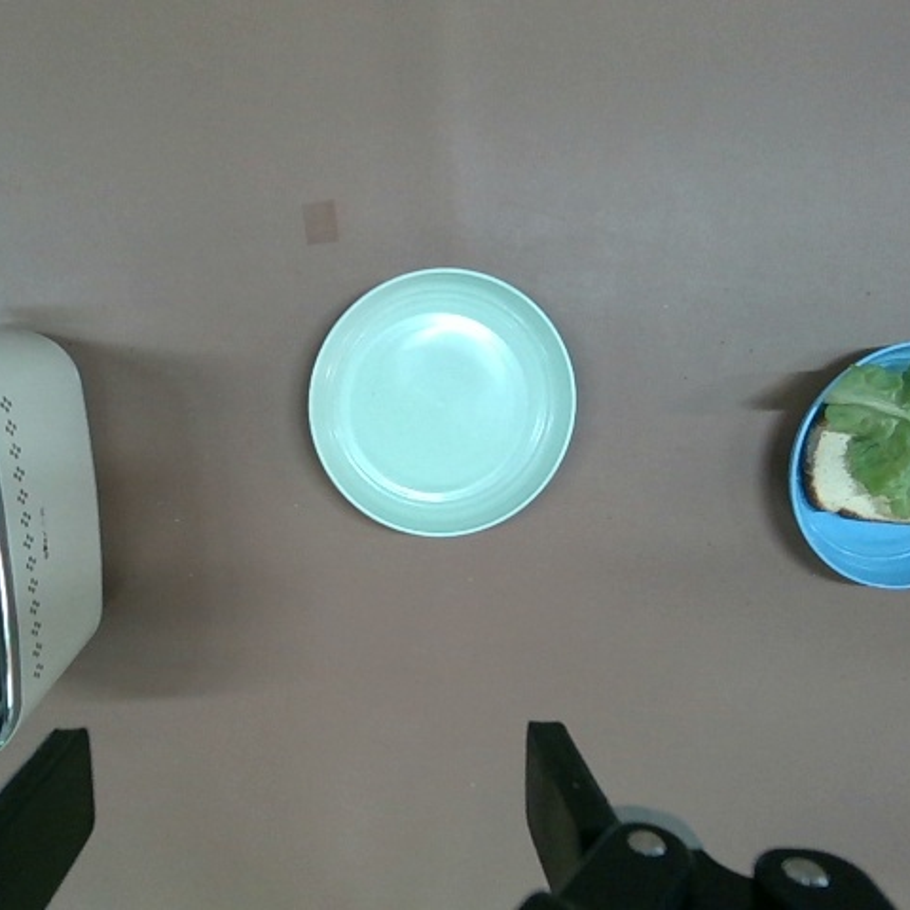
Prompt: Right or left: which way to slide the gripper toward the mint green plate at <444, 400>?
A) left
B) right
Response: B)

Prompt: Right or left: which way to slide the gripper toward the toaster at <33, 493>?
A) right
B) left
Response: B)

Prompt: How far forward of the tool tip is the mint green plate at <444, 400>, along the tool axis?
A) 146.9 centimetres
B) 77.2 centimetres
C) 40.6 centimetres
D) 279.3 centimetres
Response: C)

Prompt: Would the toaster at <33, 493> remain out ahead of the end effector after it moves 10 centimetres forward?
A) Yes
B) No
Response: A)

